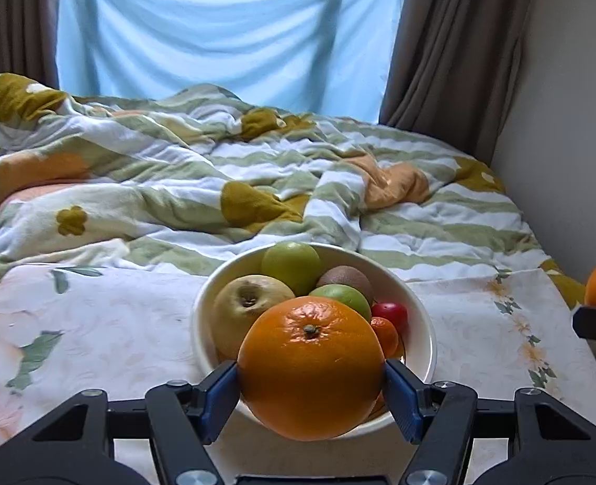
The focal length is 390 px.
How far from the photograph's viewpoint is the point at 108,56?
1283 millimetres

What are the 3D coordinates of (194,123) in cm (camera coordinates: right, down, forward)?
(-28.3, -32.9, 101.8)

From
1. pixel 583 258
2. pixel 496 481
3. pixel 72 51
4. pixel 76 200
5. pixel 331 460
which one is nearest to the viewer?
pixel 496 481

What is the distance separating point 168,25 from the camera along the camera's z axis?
4.091 ft

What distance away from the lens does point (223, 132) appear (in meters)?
1.04

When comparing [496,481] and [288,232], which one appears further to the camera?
[288,232]

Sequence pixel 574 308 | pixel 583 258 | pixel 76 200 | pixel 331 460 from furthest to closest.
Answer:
pixel 583 258 → pixel 76 200 → pixel 574 308 → pixel 331 460

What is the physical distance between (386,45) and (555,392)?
1399 millimetres

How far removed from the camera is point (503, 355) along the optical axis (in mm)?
338

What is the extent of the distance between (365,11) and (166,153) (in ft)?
3.11

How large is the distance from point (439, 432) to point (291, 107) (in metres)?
1.52

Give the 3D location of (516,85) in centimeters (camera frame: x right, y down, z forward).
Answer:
(76.1, -57.6, 115.3)

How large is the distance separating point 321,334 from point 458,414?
5.6cm

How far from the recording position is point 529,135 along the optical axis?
3.582 feet

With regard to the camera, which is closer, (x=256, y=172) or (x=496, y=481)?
(x=496, y=481)

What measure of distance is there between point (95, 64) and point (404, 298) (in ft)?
4.99

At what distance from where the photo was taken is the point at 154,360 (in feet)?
0.95

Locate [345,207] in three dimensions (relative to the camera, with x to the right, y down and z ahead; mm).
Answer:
(92, -70, 767)

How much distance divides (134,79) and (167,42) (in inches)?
7.82

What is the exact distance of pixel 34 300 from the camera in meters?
0.32

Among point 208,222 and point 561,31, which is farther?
point 561,31

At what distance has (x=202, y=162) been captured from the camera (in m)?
0.82

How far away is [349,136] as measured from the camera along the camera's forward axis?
3.781 ft
